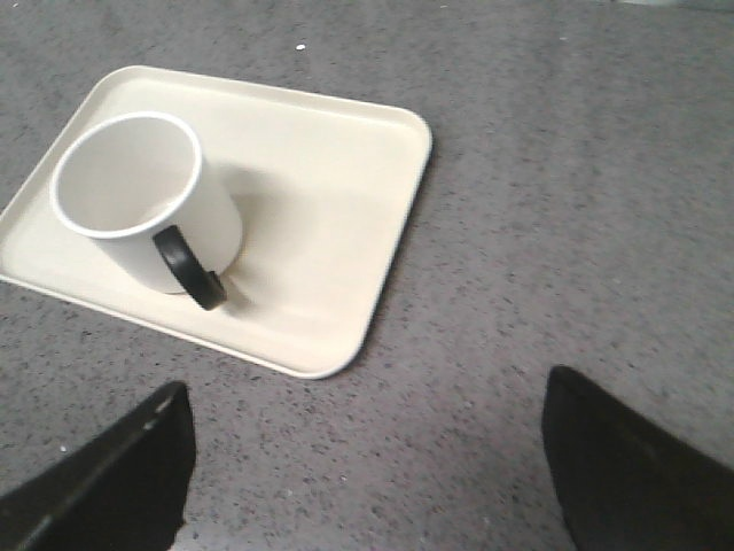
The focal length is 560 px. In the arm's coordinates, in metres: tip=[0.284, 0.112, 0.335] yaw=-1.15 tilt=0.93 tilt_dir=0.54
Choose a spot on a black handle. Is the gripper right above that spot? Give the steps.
Black handle: pixel (202, 284)
Spot straight below the gripper: (447, 539)
Offset right in the image: about -0.124 m
Offset up in the image: about 0.130 m
Image right, in the arm's axes = (cos(yaw), sin(yaw)) = (cos(-1.15), sin(-1.15)) = (0.408, -0.913)
Image up, in the arm's axes = (-sin(yaw), cos(yaw)) = (0.913, 0.408)
Move = offset right * image right + offset up * image up = -0.124 * (0.408, -0.913) + 0.130 * (0.913, 0.408) = (0.068, 0.166) m
Goal = tip + move = (0.284, 0.112) + (0.068, 0.166) = (0.352, 0.278) m
Distance to move = sqrt(0.068^2 + 0.166^2) = 0.179 m
Lined up (within 0.02 m)? 0.179 >= 0.02, so no
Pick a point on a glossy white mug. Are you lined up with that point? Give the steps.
Glossy white mug: pixel (133, 188)
Spot straight below the gripper: (447, 539)
Offset right in the image: about -0.196 m
Offset up in the image: about 0.225 m
Image right, in the arm's axes = (cos(yaw), sin(yaw)) = (cos(-1.15), sin(-1.15)) = (0.408, -0.913)
Image up, in the arm's axes = (-sin(yaw), cos(yaw)) = (0.913, 0.408)
Move = offset right * image right + offset up * image up = -0.196 * (0.408, -0.913) + 0.225 * (0.913, 0.408) = (0.125, 0.271) m
Goal = tip + move = (0.284, 0.112) + (0.125, 0.271) = (0.409, 0.383) m
Distance to move = sqrt(0.125^2 + 0.271^2) = 0.298 m
Lined up (within 0.02 m)? 0.298 >= 0.02, so no
